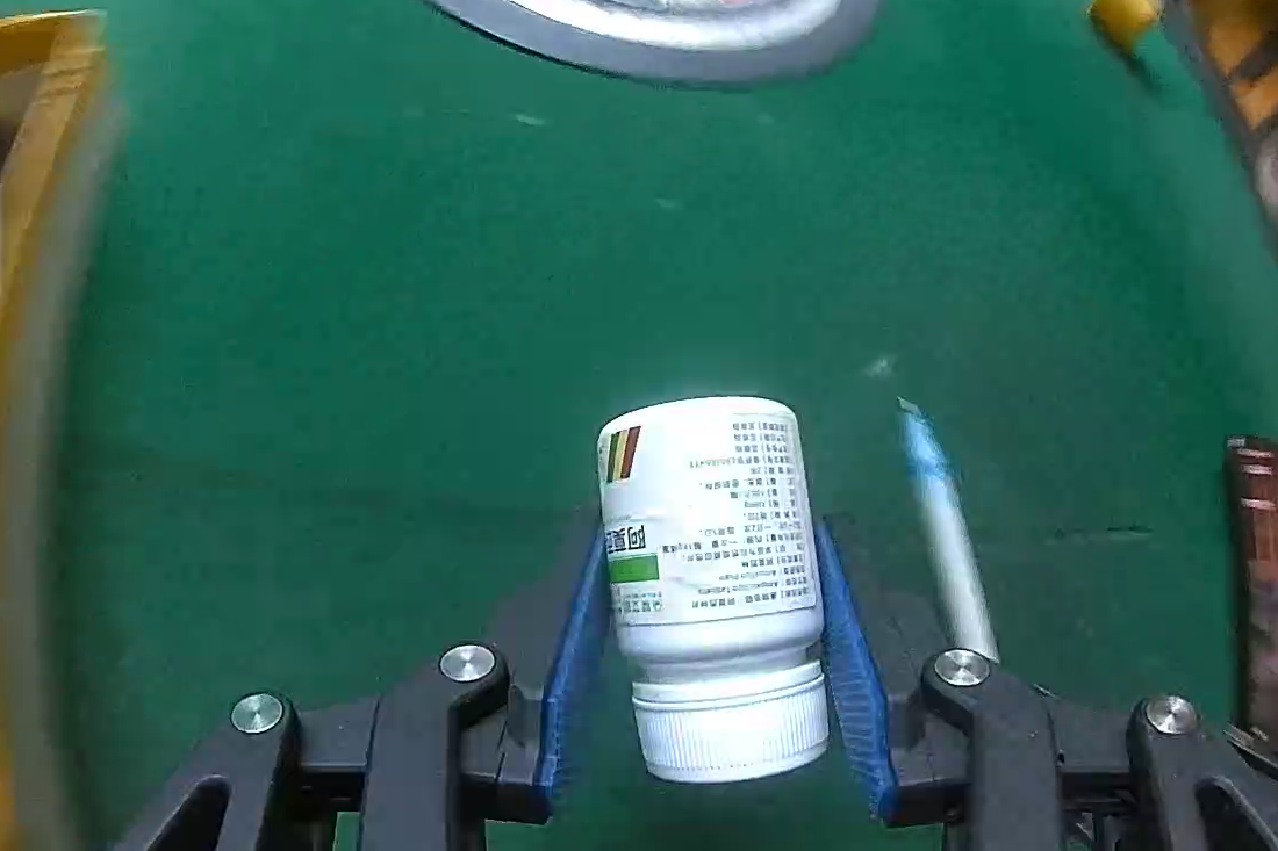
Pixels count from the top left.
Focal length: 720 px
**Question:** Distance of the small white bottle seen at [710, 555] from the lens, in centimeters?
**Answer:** 9.5cm.

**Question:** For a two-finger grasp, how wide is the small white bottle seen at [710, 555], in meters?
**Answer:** 0.030m.

